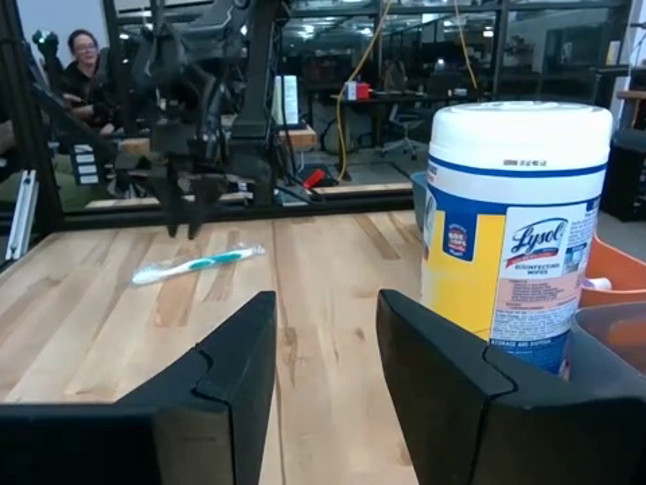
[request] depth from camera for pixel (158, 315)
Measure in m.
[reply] 0.459 meters
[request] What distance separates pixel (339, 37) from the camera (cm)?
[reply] 393.8 centimeters
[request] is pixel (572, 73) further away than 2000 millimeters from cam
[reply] yes
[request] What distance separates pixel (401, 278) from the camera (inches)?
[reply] 21.2 inches
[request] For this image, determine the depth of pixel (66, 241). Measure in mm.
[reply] 680 millimeters
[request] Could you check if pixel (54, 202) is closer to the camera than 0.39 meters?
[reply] no
